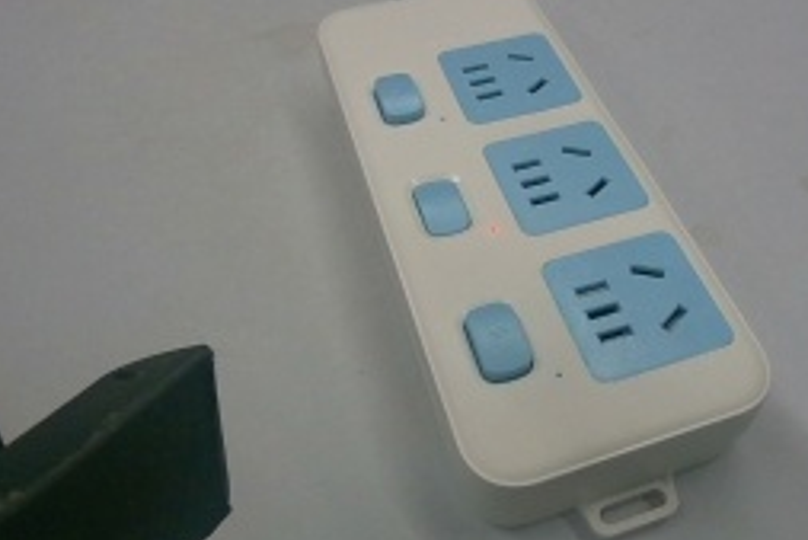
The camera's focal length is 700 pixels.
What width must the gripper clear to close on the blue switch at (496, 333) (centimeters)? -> roughly 1.1 cm
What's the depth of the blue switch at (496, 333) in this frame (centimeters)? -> roughly 15.0 cm
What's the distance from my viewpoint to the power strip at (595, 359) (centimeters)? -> roughly 14.7 cm
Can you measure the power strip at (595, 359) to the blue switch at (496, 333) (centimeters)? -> roughly 2.2 cm
